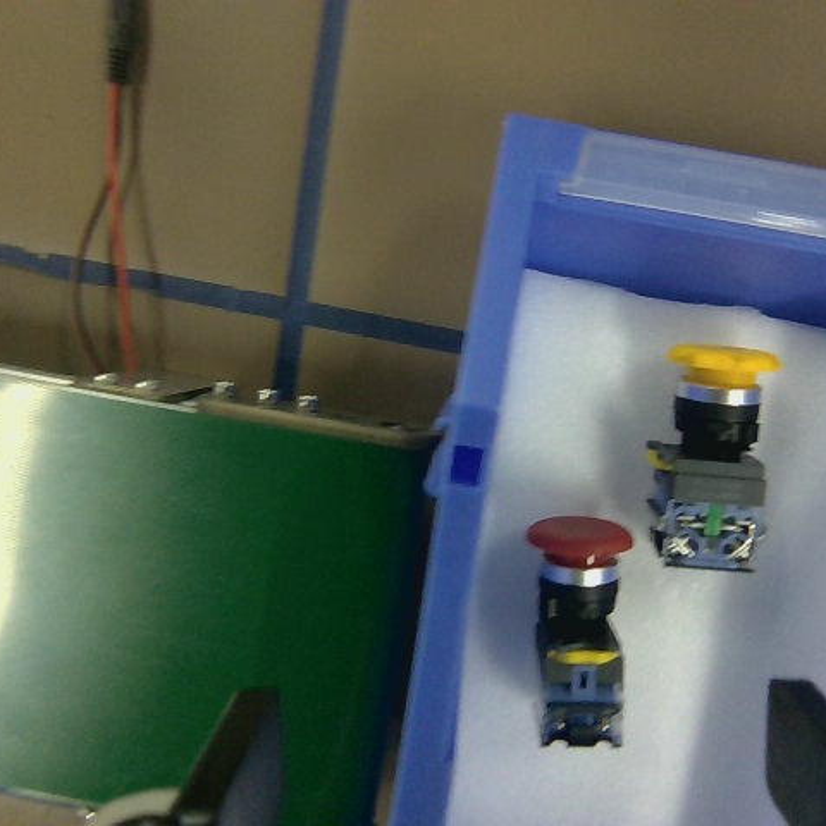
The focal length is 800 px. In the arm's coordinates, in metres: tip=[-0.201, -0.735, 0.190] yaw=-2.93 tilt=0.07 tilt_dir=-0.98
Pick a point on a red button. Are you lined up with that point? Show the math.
Red button: at (572, 541)
Going straight down, the gripper lands at: (502, 542)
Error right in the picture ~ 0.024 m
Error up in the picture ~ 0.008 m
Picture right, in the arm's axes = (cos(yaw), sin(yaw)) = (cos(-2.93), sin(-2.93)) = (-0.978, -0.210)
Picture up, in the arm's axes = (-sin(yaw), cos(yaw)) = (0.210, -0.978)
Move = error right * picture right + error up * picture up = 0.024 * (-0.978, -0.210) + 0.008 * (0.210, -0.978) = (-0.022, -0.013) m
Target = tip + move = (-0.201, -0.735) + (-0.022, -0.013) = (-0.223, -0.748) m
Distance to move = sqrt((-0.022)**2 + (-0.013)**2) = 0.026 m
Lined up (within 0.02 m)? 0.026 >= 0.02, so no
